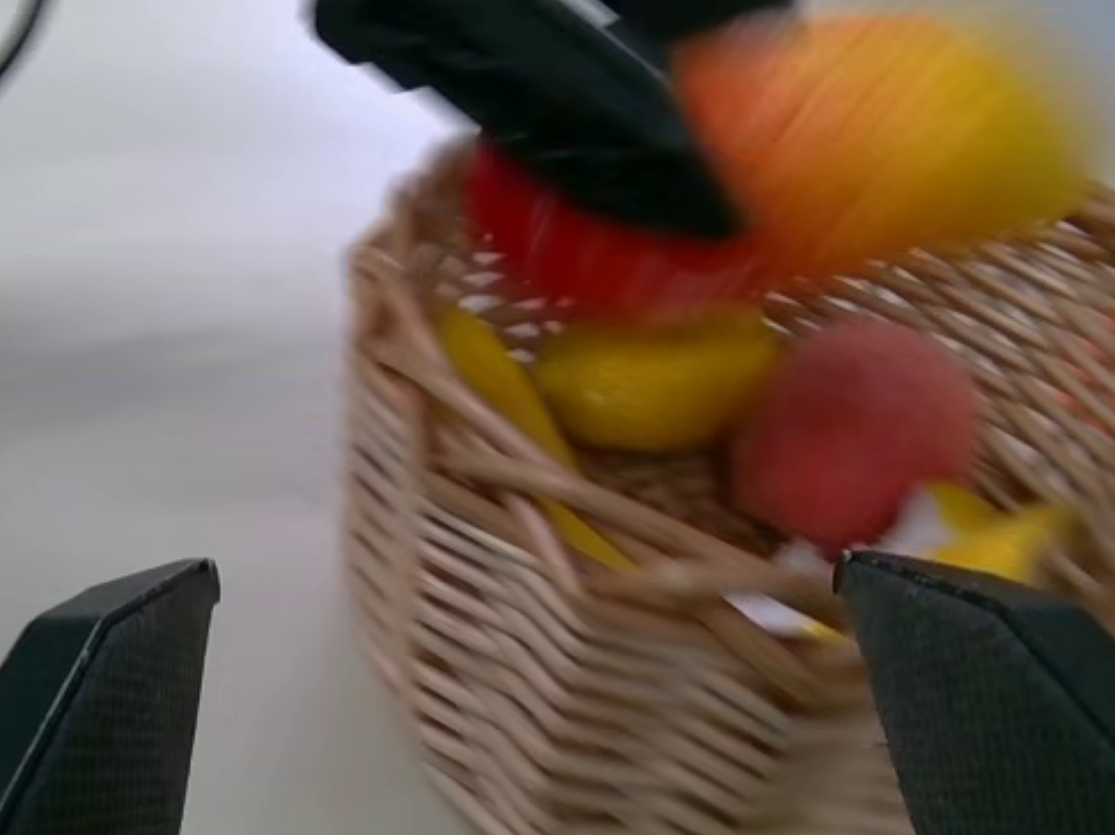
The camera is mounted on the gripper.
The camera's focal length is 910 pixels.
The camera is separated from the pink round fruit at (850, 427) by 23 centimetres.
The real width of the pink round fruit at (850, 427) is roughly 5 centimetres.
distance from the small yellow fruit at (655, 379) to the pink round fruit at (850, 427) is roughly 5 centimetres
